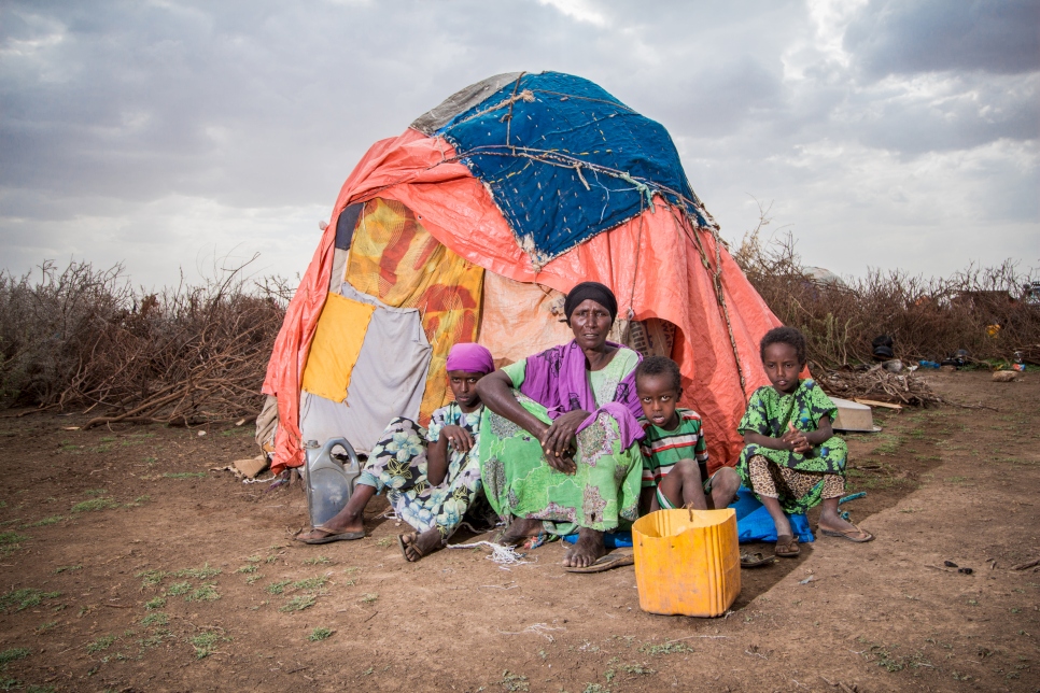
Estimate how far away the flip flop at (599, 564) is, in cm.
276.2
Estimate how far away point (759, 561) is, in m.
2.682
